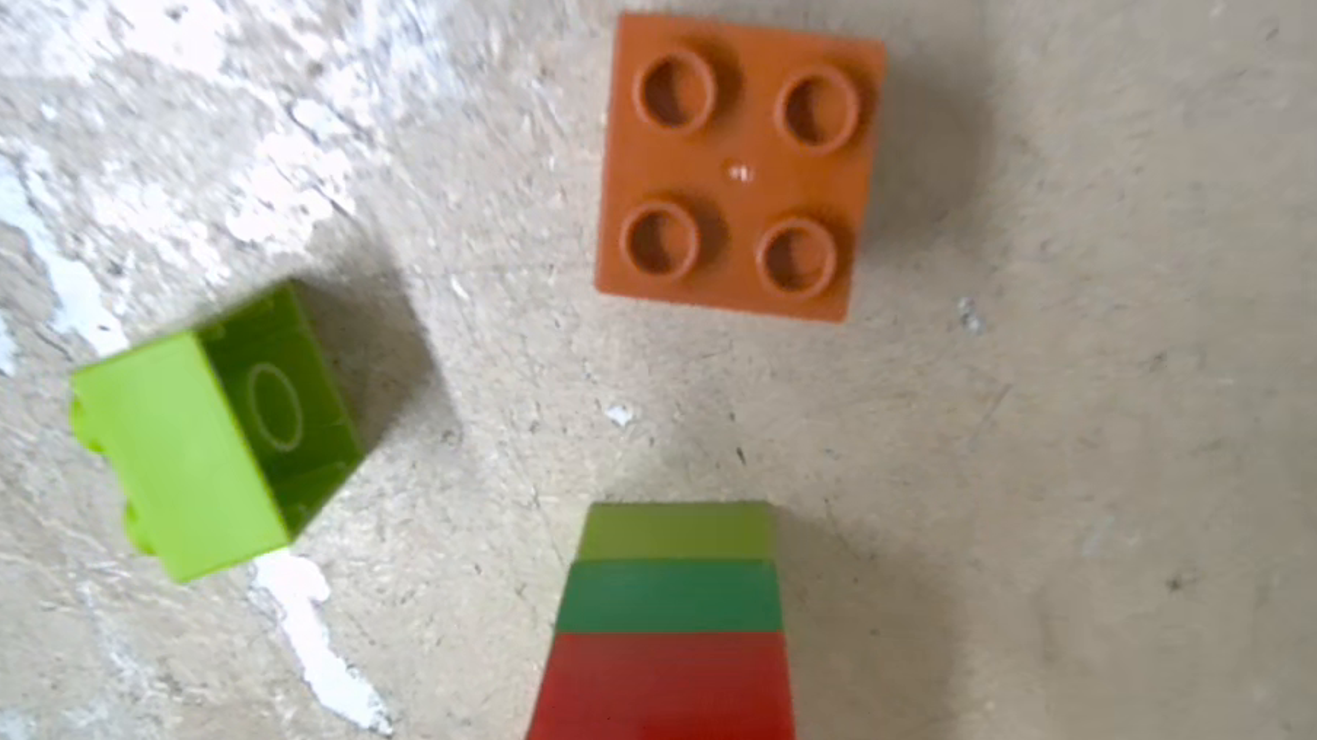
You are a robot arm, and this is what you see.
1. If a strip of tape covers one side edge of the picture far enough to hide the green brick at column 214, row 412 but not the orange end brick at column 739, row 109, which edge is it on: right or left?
left
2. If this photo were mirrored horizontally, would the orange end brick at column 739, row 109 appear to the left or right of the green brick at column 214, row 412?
left
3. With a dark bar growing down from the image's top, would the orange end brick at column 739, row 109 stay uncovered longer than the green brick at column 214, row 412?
no
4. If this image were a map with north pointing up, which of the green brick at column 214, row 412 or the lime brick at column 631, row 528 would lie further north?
the green brick
